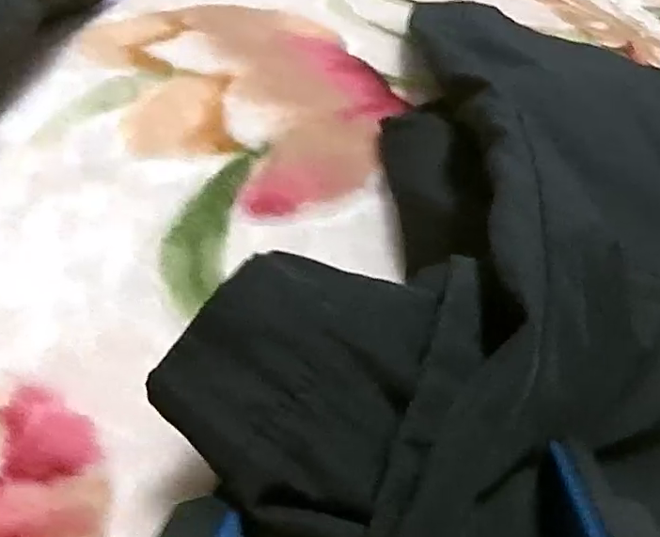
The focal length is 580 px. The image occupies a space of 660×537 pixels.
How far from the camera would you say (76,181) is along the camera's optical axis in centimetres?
16.9

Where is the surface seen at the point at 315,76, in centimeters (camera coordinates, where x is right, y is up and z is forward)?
(-0.8, 8.1, 23.7)

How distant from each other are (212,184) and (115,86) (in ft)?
0.220

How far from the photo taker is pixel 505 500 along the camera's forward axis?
0.096 meters

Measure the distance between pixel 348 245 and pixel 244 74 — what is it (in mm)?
96

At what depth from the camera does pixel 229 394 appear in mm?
95

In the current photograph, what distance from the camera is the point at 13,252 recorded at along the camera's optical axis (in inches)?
5.69

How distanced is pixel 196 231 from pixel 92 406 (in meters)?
0.064

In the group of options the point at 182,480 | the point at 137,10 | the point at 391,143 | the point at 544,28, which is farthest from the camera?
the point at 544,28

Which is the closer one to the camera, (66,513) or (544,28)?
(66,513)

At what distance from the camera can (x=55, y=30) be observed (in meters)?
0.224

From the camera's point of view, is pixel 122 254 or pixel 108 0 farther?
pixel 108 0

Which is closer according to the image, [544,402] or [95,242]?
[544,402]

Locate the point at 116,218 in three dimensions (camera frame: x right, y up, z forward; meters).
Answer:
(-0.063, 0.015, 0.163)

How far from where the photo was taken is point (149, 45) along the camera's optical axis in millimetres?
229

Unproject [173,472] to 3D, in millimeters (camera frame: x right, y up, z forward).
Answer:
(-34, -42, 115)

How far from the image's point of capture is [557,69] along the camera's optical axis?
0.229 m

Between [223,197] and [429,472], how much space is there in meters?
0.116

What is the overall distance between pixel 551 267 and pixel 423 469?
52mm

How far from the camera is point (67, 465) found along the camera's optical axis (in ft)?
0.357

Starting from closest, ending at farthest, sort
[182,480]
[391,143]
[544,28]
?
[182,480] < [391,143] < [544,28]

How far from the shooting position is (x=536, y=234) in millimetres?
118

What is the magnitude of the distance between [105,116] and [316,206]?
8.4 centimetres
